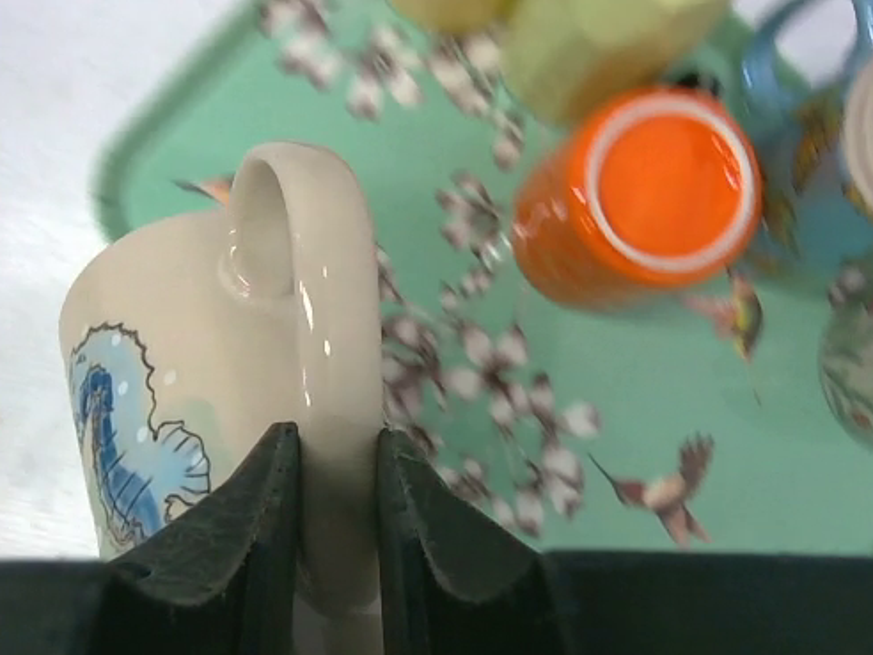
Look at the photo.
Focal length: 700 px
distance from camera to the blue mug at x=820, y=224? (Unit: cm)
28.5 cm, roughly.
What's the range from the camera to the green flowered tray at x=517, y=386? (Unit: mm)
It's about 364 mm away.
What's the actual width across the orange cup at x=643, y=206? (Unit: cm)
I'd put it at 10.8 cm.
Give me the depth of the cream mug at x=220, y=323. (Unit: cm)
It's 17.1 cm away.
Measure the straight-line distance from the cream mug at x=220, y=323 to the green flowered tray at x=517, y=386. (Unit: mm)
Estimated: 227 mm.
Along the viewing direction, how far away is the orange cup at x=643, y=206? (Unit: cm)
Maybe 28.1 cm.
